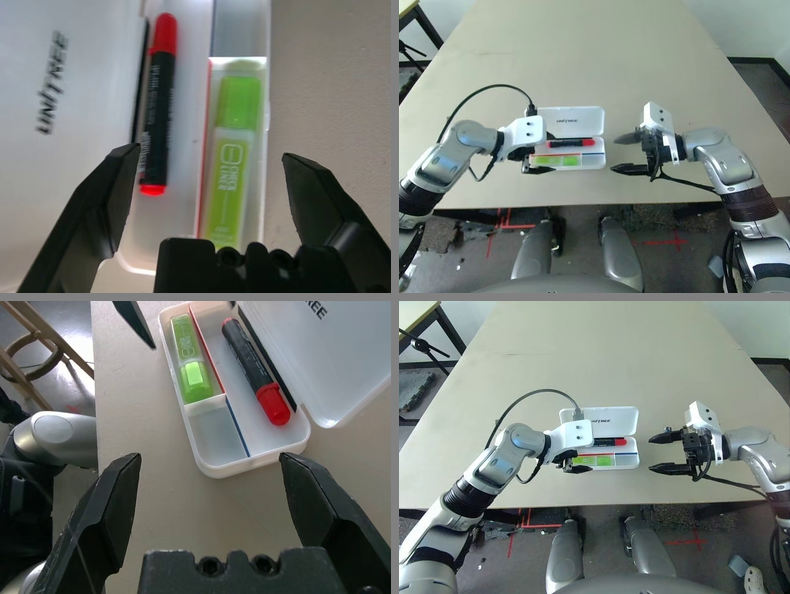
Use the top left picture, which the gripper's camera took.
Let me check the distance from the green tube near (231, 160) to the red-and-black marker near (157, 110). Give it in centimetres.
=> 5.7 centimetres.
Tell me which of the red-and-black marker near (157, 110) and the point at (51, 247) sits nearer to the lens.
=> The point at (51, 247).
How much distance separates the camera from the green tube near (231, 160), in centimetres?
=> 14.3 centimetres.
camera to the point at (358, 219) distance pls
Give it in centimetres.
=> 7.3 centimetres.
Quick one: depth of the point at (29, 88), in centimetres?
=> 11.3 centimetres.
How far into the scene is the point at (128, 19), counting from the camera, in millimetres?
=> 164 millimetres.
